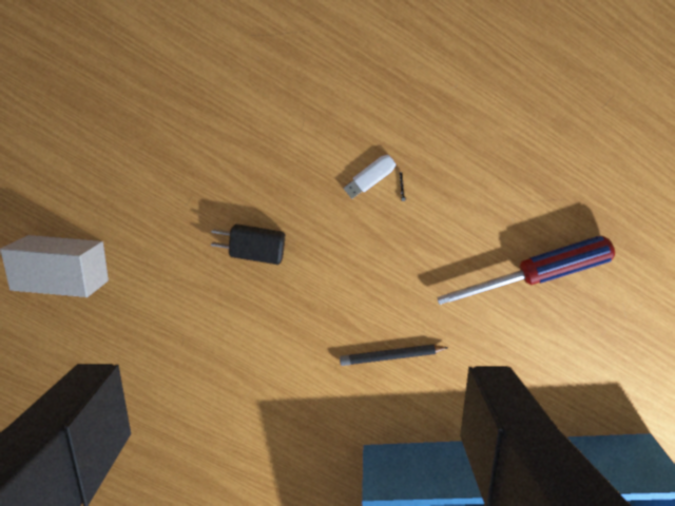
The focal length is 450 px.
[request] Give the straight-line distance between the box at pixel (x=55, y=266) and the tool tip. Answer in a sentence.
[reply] The box at pixel (x=55, y=266) is located 374 millimeters from the end effector's fingertips.
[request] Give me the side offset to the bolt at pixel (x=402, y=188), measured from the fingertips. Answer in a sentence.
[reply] Relative to the jaws, the side-to-side position of the bolt at pixel (x=402, y=188) is 65 millimeters to the right.
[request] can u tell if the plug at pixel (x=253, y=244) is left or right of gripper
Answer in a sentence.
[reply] Relative to the gripper, the plug at pixel (x=253, y=244) is on the left.
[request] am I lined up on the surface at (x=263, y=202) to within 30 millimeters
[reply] no
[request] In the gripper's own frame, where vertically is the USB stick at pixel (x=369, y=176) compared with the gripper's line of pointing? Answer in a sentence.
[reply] Looking through the wrist camera, the vertical separation between the gripper's forward line and the USB stick at pixel (x=369, y=176) is 3 millimeters up.
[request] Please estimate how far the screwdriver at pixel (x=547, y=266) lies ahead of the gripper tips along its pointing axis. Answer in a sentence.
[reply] The approach depth from the fingertips to the screwdriver at pixel (x=547, y=266) is about 264 millimeters.
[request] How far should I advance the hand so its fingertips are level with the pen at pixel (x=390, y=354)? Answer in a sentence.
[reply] The remaining forward travel before the fingers are even with the pen at pixel (x=390, y=354) is 290 millimeters.
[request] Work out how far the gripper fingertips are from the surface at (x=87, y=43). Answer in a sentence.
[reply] The separation between the fingertips and the surface at (x=87, y=43) measures 376 millimeters.
